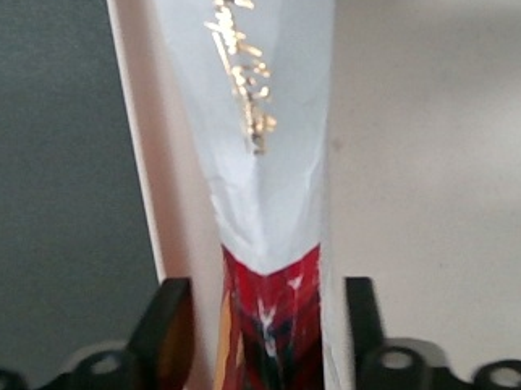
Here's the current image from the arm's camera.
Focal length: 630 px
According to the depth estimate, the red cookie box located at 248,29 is 10.9cm from the camera.
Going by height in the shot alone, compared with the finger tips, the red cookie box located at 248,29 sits higher.
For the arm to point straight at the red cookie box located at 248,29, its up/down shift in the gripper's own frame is 7.3cm up.
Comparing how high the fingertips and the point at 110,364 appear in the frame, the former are higher.
